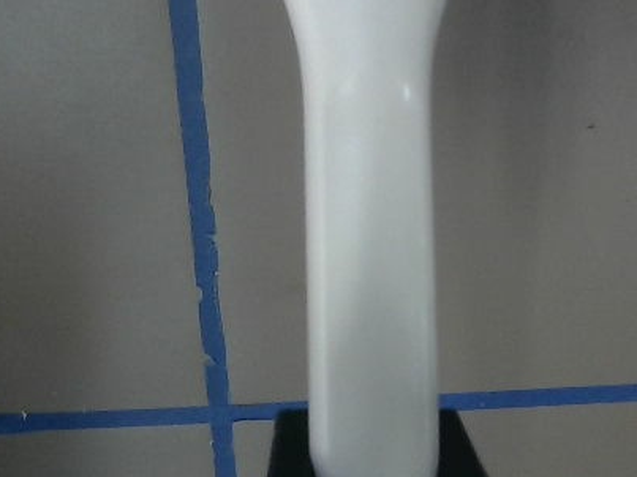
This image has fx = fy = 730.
Weighing the spot at (199, 289) against the spot at (617, 43) for camera distance, the nearer is the spot at (617, 43).
